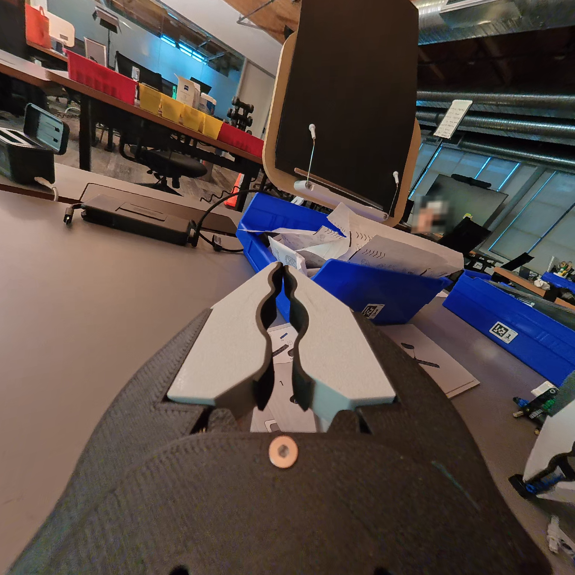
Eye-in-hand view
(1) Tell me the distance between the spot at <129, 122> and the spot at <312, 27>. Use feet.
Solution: Going straight from the spot at <129, 122> to the spot at <312, 27> covers 4.8 ft.
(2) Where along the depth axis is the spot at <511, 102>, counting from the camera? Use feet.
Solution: In this image, the depth of the spot at <511, 102> is roughly 12.5 ft.
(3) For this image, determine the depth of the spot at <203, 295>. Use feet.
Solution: Relative to the camera, the spot at <203, 295> sits at a depth of 0.9 ft.
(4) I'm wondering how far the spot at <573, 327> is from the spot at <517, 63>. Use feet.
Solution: The distance of the spot at <517, 63> from the spot at <573, 327> is about 17.0 ft.
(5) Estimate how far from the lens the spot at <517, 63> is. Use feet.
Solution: Looking through the camera, the spot at <517, 63> is about 11.3 ft away.
